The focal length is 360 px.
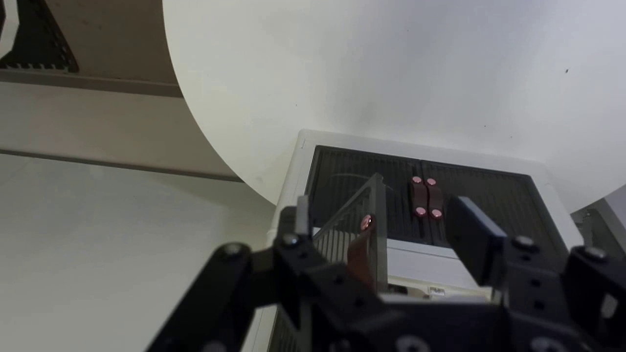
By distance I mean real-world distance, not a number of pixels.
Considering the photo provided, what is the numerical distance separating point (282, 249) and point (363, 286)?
34mm

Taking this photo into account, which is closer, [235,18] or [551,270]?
[551,270]

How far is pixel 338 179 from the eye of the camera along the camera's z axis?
62.6 cm

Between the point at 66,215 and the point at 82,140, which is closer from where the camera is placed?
the point at 66,215

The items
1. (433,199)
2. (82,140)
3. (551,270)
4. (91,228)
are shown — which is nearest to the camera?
(551,270)

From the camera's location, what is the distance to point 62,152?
50.76 inches

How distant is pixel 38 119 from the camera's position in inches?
57.48

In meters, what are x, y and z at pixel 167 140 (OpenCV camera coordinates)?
(-0.547, -0.138, 1.333)

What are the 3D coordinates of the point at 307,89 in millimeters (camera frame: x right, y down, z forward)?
(-13, -167, 681)

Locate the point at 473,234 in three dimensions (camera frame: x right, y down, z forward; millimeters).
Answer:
(64, 23, 145)

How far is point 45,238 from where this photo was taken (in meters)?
0.982

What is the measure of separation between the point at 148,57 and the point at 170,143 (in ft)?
1.984

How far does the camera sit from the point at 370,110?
687mm

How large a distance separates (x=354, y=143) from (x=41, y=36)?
1.740 metres

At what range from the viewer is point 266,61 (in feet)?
2.162

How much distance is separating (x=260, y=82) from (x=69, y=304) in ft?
2.237

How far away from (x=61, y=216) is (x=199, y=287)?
117.9 cm

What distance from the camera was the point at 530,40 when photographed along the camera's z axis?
56.0cm

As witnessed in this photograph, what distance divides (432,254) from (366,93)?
31.7 centimetres

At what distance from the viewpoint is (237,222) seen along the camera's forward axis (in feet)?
3.368

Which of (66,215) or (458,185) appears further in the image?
(66,215)

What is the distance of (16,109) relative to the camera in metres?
1.515

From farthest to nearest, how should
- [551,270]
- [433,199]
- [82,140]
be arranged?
[82,140] → [433,199] → [551,270]
